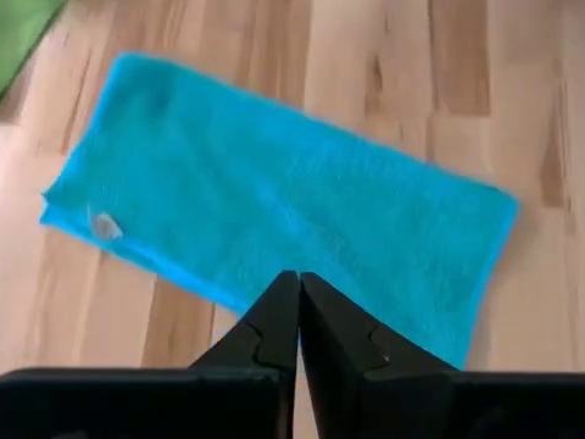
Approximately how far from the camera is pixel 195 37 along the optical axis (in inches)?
12.22

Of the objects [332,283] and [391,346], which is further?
[332,283]

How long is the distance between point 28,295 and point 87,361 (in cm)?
6.4

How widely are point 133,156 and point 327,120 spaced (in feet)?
0.474

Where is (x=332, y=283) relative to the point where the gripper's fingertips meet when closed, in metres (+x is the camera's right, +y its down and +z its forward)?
(0.022, 0.021, 0.147)

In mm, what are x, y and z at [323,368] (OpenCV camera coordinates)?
(6, 30, 80)

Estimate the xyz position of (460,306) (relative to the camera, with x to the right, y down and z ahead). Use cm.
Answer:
(10.4, 5.4, 25.2)

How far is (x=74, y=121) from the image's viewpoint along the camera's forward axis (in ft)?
0.965

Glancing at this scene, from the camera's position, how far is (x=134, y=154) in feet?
0.936

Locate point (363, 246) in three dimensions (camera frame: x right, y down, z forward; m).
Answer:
(0.046, 0.018, 0.263)

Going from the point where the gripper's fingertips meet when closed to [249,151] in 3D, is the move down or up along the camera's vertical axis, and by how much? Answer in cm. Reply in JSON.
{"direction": "up", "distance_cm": 6.8}

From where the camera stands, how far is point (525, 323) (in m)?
0.249

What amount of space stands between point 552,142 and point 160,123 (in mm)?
278

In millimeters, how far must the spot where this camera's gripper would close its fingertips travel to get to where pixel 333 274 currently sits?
151

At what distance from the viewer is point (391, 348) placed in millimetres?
66

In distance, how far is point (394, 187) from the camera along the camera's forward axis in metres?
0.273

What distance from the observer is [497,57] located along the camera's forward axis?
0.297 m

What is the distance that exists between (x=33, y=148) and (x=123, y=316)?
0.496ft

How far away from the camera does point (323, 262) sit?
260 millimetres

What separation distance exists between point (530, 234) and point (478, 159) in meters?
0.060

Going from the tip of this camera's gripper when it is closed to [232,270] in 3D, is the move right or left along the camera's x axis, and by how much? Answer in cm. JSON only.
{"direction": "left", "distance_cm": 4.4}

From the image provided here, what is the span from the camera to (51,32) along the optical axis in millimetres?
316

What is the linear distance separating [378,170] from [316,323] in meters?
0.208

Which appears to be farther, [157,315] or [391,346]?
[157,315]
